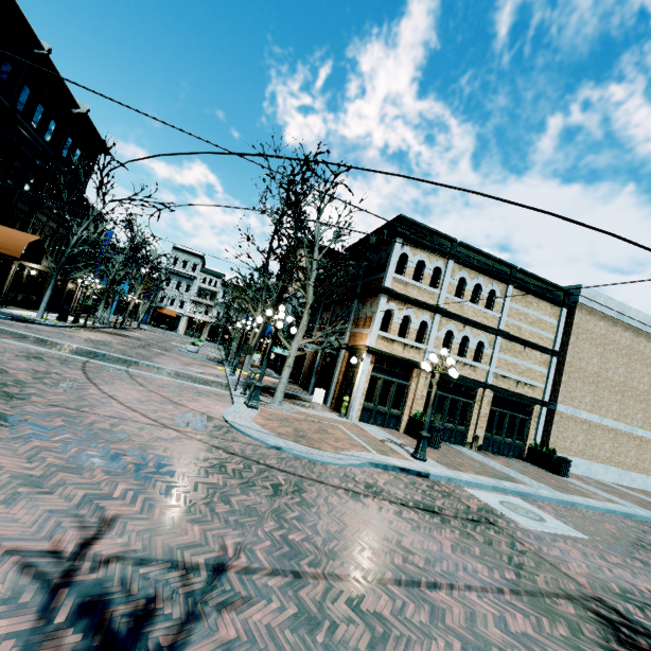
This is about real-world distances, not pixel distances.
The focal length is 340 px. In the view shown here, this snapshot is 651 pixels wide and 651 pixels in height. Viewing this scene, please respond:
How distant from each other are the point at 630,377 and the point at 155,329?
2164 inches

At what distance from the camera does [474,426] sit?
1726cm

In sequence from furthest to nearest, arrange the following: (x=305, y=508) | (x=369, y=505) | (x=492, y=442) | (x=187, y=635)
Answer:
(x=492, y=442) > (x=369, y=505) > (x=305, y=508) > (x=187, y=635)

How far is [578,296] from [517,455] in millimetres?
9744

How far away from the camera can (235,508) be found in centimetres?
488

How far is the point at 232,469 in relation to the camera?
6286 millimetres

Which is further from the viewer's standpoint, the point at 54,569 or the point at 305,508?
the point at 305,508

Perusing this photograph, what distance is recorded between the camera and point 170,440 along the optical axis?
6830mm

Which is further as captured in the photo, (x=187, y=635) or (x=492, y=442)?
(x=492, y=442)

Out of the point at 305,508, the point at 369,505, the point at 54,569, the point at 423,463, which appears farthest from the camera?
the point at 423,463

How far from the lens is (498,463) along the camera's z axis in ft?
48.5

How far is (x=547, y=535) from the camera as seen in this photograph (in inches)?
296

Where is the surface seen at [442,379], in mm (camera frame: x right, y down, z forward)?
(5801, 2663, 16866)

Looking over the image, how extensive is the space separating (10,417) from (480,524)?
9.04m

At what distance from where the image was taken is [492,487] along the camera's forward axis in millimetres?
10187

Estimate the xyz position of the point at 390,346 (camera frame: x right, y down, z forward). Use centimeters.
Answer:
(304, 97, 1587)

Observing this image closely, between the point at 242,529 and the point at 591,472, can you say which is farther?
the point at 591,472

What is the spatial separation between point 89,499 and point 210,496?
1.53 m

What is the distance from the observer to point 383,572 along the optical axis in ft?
14.2

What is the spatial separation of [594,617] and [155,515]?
5994mm

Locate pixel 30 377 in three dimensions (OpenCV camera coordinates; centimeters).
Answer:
(-723, 129, 828)

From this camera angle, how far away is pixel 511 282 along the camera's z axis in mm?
17883

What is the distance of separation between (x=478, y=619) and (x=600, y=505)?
11.7 meters
